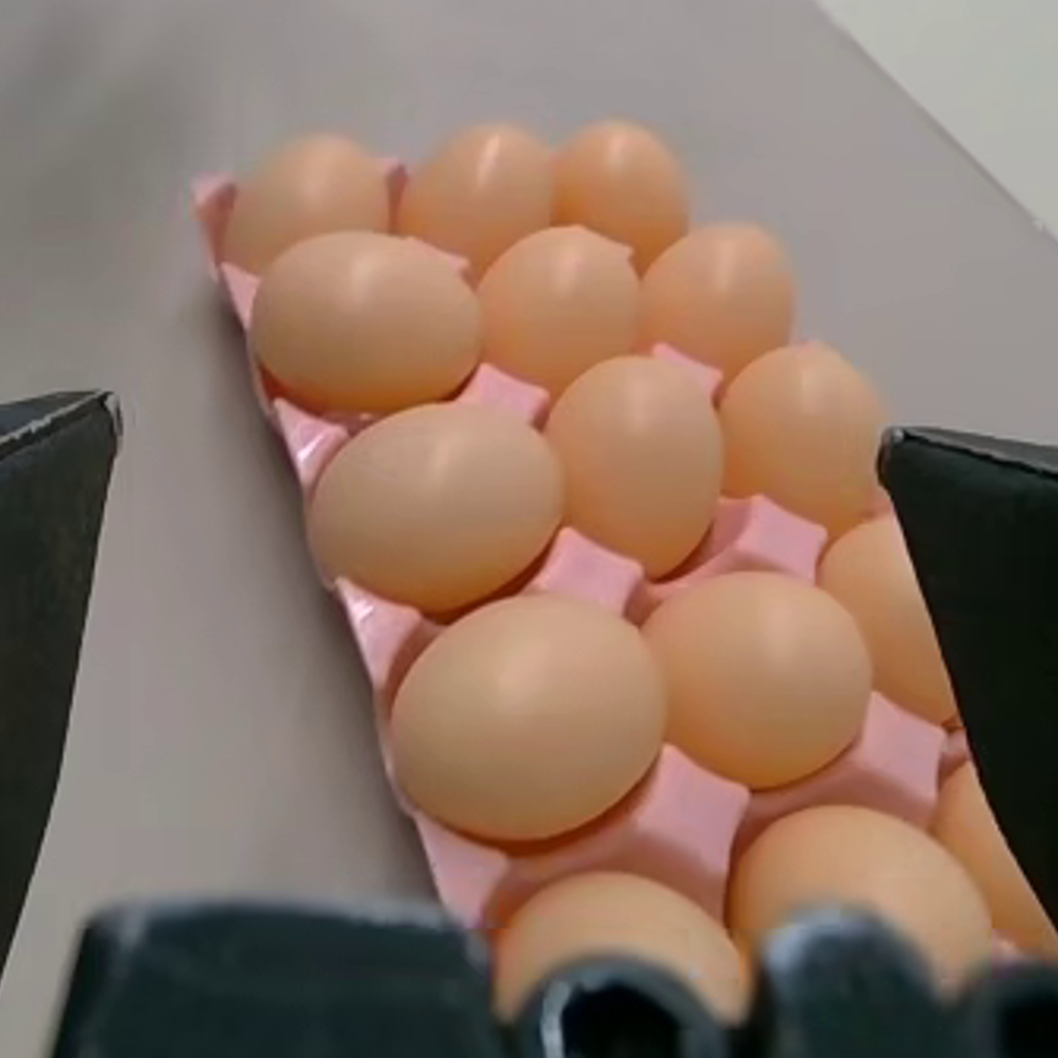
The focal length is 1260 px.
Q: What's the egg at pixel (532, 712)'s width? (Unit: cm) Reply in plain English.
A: The breadth of the egg at pixel (532, 712) is about 4.5 centimeters.
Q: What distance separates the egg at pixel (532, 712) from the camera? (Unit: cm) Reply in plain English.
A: The distance from the camera to the egg at pixel (532, 712) is 20.0 centimeters.
